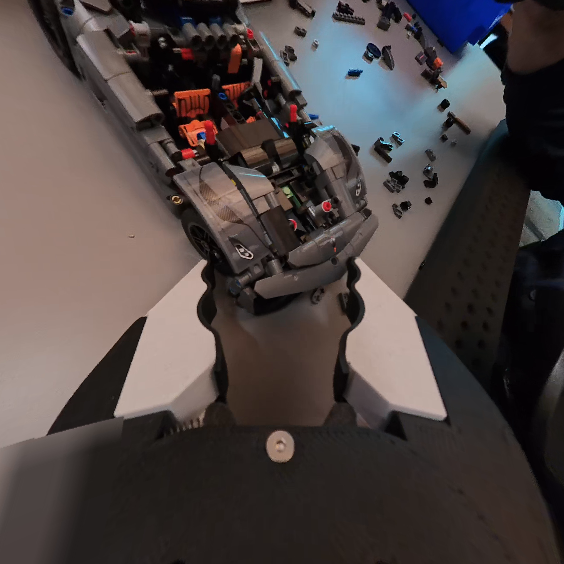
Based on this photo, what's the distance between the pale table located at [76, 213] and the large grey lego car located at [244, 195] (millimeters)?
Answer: About 99 millimeters apart.
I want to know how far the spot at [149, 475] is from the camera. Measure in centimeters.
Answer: 4.5 centimeters or so.
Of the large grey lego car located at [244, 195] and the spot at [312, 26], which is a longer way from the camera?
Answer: The spot at [312, 26], by depth.
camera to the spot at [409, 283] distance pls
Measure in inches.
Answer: It's about 9.0 inches away.
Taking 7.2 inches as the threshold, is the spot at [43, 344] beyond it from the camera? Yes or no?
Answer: No
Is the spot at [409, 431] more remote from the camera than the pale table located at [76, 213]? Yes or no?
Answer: No
